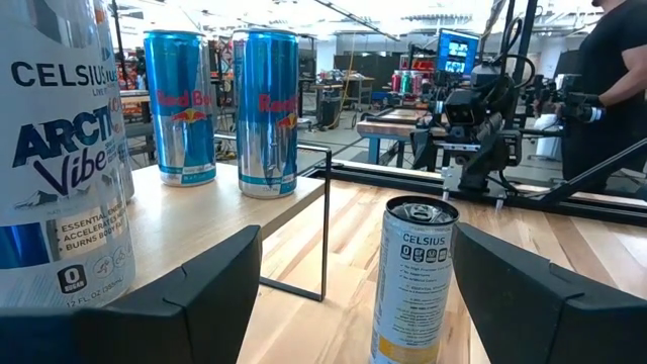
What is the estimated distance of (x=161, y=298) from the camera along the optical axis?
6.1cm

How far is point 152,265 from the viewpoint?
18.8 centimetres

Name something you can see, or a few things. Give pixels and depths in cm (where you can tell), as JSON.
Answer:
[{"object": "person", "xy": [617, 70]}, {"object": "shelf", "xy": [192, 206], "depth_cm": 27.1}]

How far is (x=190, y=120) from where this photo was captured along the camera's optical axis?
294mm

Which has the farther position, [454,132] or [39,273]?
[454,132]

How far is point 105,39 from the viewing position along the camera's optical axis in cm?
14.2

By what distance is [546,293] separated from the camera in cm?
6.5

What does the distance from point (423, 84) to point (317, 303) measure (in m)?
2.38

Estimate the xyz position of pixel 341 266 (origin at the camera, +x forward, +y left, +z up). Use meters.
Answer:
(0.460, -0.022, -0.115)

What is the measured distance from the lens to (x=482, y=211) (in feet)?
2.16

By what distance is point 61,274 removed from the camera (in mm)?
127

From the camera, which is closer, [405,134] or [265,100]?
[265,100]

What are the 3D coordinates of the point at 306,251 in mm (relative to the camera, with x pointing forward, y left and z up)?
(498, 28, -101)

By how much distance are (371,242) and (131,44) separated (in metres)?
5.30

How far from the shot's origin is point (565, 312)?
0.06 m

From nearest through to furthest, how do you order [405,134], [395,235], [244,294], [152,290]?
[152,290]
[244,294]
[395,235]
[405,134]

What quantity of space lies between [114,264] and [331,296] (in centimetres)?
28.9

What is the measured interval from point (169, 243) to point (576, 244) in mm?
615
